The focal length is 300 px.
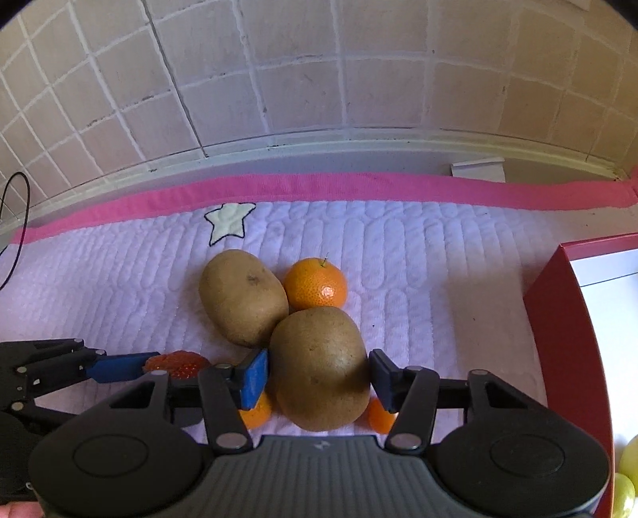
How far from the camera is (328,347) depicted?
0.140m

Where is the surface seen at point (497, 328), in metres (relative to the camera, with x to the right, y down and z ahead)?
(0.118, 0.032, 0.175)

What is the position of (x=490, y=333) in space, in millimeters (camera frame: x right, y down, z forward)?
(112, 35, 175)

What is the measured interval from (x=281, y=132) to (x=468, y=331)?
23.6 cm

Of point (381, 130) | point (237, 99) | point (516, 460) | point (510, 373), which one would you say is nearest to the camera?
point (516, 460)

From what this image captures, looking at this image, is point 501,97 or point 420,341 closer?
point 420,341

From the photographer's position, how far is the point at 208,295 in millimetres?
170

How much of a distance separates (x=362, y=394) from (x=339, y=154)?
8.39 inches

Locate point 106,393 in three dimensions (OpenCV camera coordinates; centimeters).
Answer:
(-16.8, 8.8, 17.4)

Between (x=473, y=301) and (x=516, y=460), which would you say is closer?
(x=516, y=460)

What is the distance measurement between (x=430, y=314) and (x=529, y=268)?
97 mm

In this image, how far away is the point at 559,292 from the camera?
13.3 cm

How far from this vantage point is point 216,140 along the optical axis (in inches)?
10.32

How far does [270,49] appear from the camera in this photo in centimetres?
18.4

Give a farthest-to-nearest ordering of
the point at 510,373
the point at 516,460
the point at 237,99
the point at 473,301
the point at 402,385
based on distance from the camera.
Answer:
the point at 237,99, the point at 473,301, the point at 510,373, the point at 402,385, the point at 516,460

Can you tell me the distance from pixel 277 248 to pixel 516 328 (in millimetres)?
186

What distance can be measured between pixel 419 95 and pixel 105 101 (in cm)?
30.7

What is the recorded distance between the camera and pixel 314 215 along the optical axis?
9.36 inches

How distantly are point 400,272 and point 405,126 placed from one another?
5.80 inches

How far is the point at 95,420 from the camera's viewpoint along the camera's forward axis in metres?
0.048

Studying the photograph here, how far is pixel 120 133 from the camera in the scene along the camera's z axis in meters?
0.237

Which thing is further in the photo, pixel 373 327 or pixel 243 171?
pixel 243 171

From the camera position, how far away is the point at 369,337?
7.28 inches
